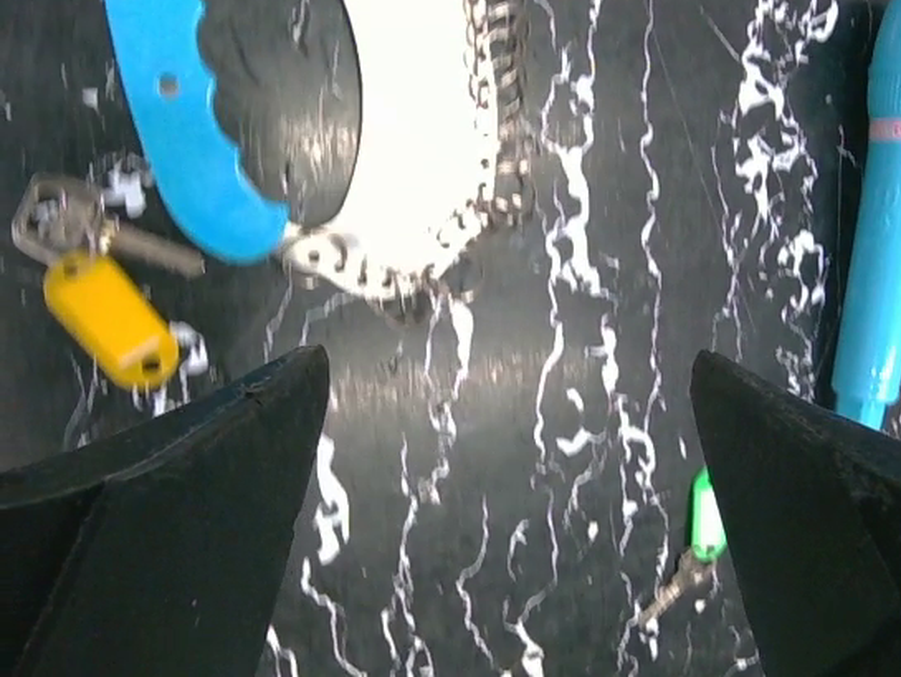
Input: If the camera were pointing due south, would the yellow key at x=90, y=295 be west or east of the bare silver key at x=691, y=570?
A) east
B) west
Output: A) east
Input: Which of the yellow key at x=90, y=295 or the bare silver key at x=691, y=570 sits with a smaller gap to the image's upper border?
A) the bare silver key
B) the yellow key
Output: B) the yellow key
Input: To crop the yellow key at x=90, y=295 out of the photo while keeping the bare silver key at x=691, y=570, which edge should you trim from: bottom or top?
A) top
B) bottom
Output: A) top
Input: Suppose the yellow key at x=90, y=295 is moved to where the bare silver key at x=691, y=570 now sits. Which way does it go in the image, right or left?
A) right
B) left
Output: A) right
